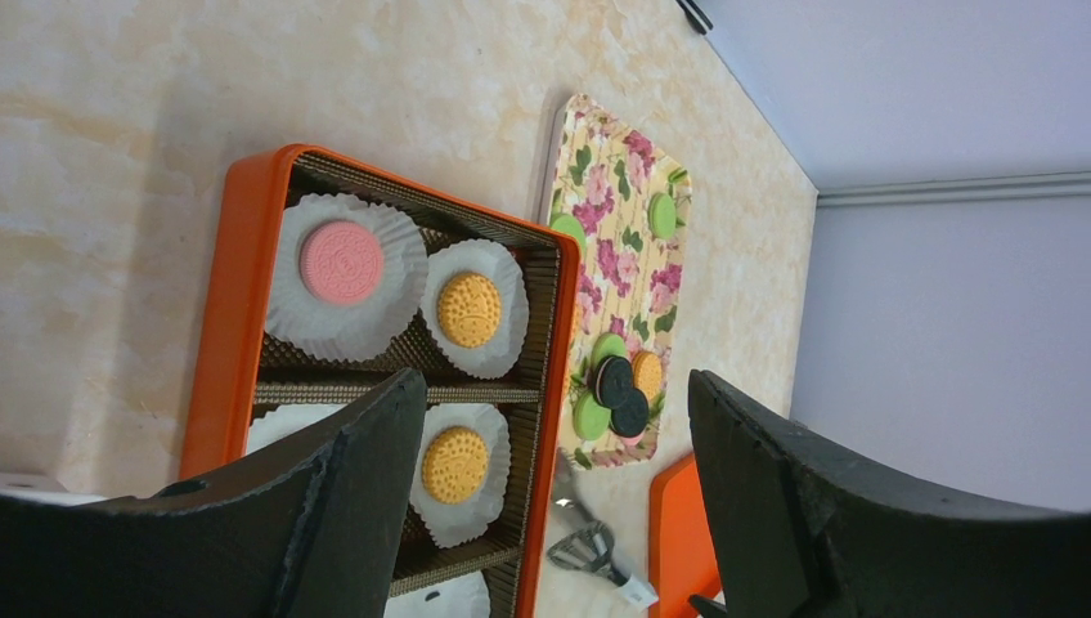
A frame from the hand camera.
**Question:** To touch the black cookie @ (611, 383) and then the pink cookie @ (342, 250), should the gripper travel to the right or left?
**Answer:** left

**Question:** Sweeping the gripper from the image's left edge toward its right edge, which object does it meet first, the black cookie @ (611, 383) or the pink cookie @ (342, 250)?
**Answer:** the pink cookie

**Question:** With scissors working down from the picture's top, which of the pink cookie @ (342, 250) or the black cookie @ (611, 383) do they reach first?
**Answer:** the pink cookie

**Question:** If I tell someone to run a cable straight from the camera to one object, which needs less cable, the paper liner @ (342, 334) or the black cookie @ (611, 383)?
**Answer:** the paper liner

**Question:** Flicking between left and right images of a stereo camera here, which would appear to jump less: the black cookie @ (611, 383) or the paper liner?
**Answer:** the black cookie

